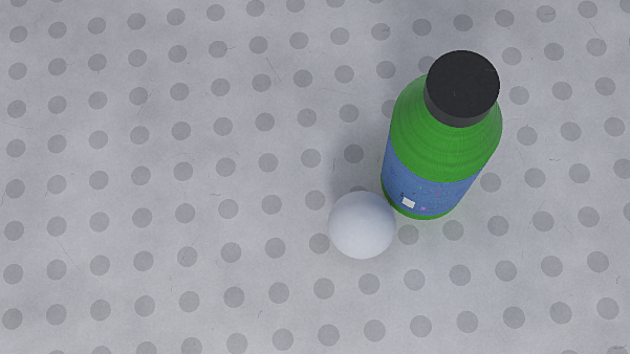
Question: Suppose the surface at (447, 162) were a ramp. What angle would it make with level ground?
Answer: around 68°

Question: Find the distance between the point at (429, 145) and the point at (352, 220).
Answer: around 0.10 meters

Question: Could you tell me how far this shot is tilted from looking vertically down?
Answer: around 14°

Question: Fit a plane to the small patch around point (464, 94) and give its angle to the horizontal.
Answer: around 0°

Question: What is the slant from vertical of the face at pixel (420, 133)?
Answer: around 22°

